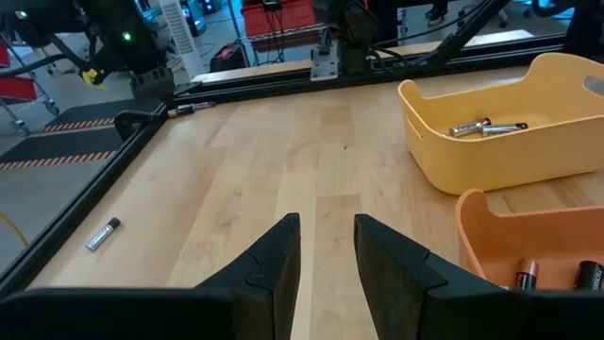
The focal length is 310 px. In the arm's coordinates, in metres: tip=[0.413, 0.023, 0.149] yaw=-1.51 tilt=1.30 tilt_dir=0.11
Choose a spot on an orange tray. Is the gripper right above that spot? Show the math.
Orange tray: at (554, 236)
Where the gripper would land: below the picture
Gap right in the picture ≈ 0.160 m
Gap up in the picture ≈ 0.081 m
Picture right, in the arm's axes = (cos(yaw), sin(yaw)) = (cos(-1.51), sin(-1.51)) = (0.061, -0.998)
Picture up, in the arm's axes = (-sin(yaw), cos(yaw)) = (0.998, 0.061)
Move = gap right · picture right + gap up · picture up = 0.160 · (0.061, -0.998) + 0.081 · (0.998, 0.061) = (0.091, -0.155) m
New position = tip + move = (0.413, 0.023) + (0.091, -0.155) = (0.504, -0.132) m
Distance to move = √(0.091² + (-0.155)²) = 0.180 m
Lined up (within 0.02 m)? 0.180 ≥ 0.02, so no
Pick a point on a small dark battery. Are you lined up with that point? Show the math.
Small dark battery: at (588, 280)
Where the gripper would land: below the picture
Gap right in the picture ≈ 0.166 m
Gap up in the picture ≈ 0.052 m
Picture right, in the arm's axes = (cos(yaw), sin(yaw)) = (cos(-1.51), sin(-1.51)) = (0.061, -0.998)
Picture up, in the arm's axes = (-sin(yaw), cos(yaw)) = (0.998, 0.061)
Move = gap right · picture right + gap up · picture up = 0.166 · (0.061, -0.998) + 0.052 · (0.998, 0.061) = (0.062, -0.162) m
New position = tip + move = (0.413, 0.023) + (0.062, -0.162) = (0.475, -0.139) m
Distance to move = √(0.062² + (-0.162)²) = 0.173 m
Lined up (within 0.02 m)? 0.173 ≥ 0.02, so no
